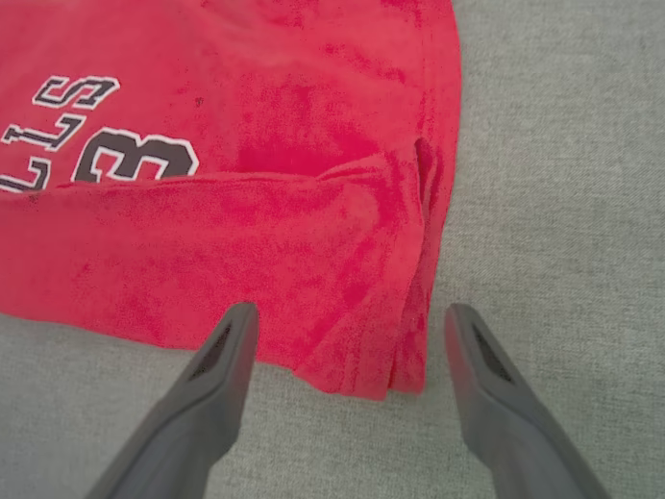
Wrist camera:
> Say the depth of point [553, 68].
0.212 m
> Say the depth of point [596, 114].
0.200 m
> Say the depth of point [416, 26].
0.233 m
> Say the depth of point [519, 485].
0.069 m
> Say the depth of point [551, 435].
0.072 m
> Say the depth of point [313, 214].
0.210 m
